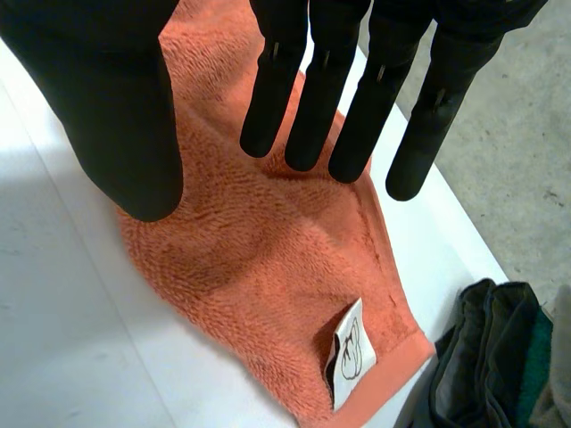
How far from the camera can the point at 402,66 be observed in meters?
0.14

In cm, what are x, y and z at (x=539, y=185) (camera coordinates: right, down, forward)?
(35.7, -3.5, 48.4)

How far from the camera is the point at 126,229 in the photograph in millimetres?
126

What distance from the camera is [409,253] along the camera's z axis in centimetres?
30.1

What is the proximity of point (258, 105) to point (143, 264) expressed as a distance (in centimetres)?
7.7

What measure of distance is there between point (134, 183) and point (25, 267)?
0.06 m

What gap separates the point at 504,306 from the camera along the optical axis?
0.893ft

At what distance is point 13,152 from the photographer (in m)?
0.12

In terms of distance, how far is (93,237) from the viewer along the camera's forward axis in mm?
121

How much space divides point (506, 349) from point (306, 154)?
185 mm

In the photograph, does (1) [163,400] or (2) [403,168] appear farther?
(2) [403,168]

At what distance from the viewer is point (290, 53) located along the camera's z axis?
13.9cm

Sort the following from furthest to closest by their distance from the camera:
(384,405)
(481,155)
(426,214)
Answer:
(481,155)
(426,214)
(384,405)

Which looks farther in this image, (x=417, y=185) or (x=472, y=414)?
(x=472, y=414)

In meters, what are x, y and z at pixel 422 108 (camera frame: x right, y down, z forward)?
(0.052, -0.038, 0.129)

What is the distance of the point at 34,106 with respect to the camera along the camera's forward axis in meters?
0.13

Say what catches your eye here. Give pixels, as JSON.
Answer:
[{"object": "label", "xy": [350, 351]}]
